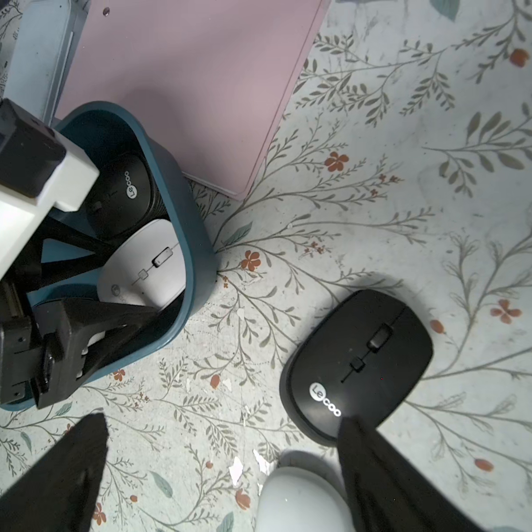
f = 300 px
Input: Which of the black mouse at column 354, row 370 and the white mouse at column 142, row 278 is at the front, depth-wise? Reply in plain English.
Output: The black mouse, I think.
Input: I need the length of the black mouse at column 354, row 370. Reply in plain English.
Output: Approximately 9.4 cm.
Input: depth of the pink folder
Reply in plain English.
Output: Maybe 26.0 cm.
